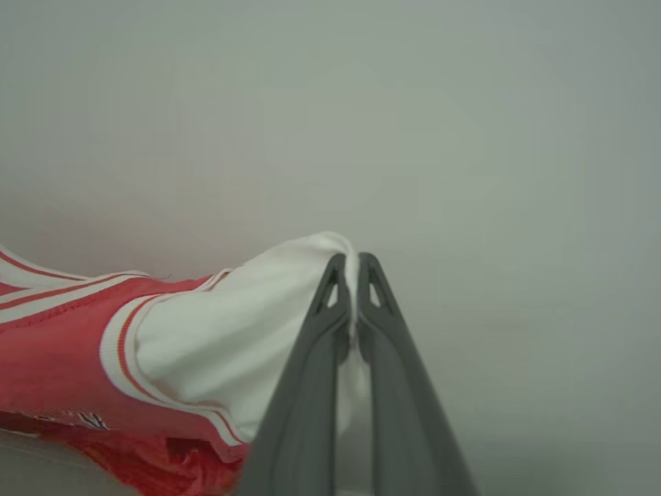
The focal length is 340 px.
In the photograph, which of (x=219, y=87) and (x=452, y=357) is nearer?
(x=219, y=87)

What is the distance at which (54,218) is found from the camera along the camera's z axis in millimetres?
327

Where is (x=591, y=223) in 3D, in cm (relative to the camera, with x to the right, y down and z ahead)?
(20.7, -2.0, 25.1)

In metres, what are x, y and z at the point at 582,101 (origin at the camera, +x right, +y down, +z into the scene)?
(0.172, -0.100, 0.213)

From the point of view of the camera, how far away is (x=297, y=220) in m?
0.289

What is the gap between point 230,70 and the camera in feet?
0.788

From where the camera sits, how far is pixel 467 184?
9.93 inches

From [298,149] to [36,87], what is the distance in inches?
8.48

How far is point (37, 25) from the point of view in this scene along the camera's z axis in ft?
0.803

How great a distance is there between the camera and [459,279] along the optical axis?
0.293 meters

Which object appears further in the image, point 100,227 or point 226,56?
point 100,227

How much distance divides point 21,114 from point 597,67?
43.9cm

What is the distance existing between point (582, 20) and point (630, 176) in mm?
117

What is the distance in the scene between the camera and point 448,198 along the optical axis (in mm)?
260

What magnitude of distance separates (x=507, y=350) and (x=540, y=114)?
22.2 centimetres

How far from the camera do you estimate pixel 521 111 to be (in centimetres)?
22.2
